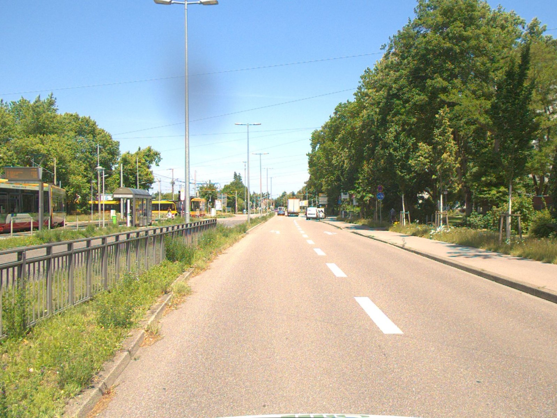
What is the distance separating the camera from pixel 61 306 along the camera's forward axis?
23.9ft

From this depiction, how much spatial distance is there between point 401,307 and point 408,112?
3066 centimetres

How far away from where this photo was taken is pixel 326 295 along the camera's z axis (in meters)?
9.97

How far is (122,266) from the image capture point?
10.0 m

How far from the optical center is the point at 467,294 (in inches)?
411

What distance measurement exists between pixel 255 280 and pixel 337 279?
1.78 meters

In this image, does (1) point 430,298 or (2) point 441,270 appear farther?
(2) point 441,270

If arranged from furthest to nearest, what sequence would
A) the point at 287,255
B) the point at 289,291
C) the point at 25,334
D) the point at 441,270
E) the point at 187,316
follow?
the point at 287,255 > the point at 441,270 > the point at 289,291 > the point at 187,316 > the point at 25,334

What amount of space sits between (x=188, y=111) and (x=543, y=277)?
13.3m

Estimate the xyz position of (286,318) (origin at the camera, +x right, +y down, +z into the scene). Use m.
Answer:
(0.11, 1.46, 7.85)

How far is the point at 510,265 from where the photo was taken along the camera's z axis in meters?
14.1

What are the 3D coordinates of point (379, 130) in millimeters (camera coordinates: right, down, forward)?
(9491, -7046, 52330)

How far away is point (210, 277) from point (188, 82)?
10.1 m

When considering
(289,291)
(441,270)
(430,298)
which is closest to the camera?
(430,298)

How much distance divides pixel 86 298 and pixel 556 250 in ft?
42.5

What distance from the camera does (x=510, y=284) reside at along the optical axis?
1185 centimetres

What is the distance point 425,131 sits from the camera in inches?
1676

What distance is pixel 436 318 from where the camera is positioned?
8.10 metres

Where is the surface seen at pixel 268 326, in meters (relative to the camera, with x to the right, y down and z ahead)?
(-0.12, 1.46, 7.32)

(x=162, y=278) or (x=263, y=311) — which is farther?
(x=162, y=278)

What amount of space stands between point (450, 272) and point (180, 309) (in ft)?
26.0

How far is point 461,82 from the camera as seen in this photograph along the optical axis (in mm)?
37061

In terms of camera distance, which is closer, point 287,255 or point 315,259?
point 315,259
